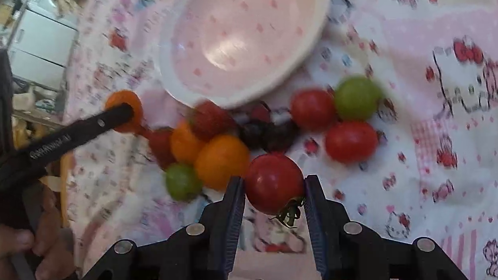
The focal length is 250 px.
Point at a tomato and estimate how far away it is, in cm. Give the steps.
Position in the image: (274, 182)
Opposite edges: (254, 158), (289, 205)
Apparent size = √((289 − 254)² + (205 − 158)²) = 59 px
Actual size ≈ 2.9 cm
Depth = focal length × actual size ÷ apparent size = 250 × 2.9 ÷ 59 = 12.3 cm
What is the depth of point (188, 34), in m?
0.267
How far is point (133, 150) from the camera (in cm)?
25.7
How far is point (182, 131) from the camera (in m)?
0.200
